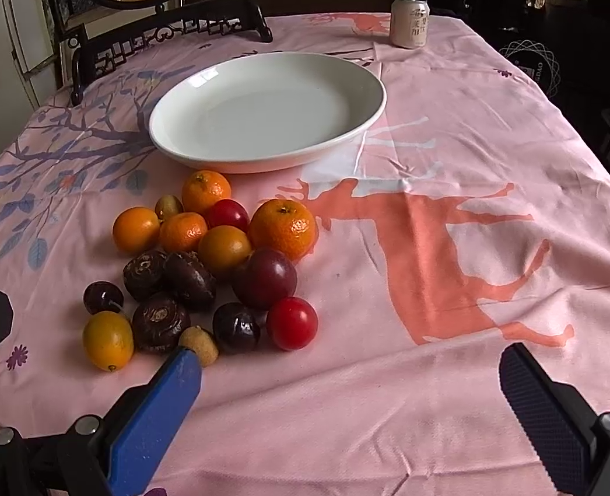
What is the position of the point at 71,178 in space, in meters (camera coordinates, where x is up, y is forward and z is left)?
(0.080, 0.357, 0.282)

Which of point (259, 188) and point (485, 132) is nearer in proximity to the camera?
point (259, 188)

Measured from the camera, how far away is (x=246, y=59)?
437mm

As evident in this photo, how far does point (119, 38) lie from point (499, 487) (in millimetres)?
797

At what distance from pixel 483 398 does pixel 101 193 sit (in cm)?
37.7

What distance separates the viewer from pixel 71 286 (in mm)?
258

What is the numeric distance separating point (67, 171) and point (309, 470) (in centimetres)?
42.3

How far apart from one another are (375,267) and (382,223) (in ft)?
0.14

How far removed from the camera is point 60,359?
0.694 ft

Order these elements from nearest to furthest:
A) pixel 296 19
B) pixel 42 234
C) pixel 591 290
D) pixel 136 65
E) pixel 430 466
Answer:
pixel 430 466 → pixel 591 290 → pixel 42 234 → pixel 136 65 → pixel 296 19

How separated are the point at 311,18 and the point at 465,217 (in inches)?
25.15

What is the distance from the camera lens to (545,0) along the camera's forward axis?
85.0 cm

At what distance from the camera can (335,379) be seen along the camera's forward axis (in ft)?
0.60

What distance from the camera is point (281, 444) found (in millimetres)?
168

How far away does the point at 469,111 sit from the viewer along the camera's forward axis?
0.37 meters

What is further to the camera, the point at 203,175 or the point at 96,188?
the point at 96,188

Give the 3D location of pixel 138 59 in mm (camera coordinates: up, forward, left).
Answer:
(371, 596, 348)

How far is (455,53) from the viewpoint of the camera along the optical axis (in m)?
0.50

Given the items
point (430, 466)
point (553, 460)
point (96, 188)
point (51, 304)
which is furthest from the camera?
point (96, 188)

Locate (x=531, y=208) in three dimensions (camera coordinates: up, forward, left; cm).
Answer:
(3.4, 26.4, -19.4)

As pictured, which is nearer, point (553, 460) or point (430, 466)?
point (553, 460)

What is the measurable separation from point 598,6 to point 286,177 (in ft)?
4.84

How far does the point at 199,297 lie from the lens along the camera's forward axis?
0.714ft
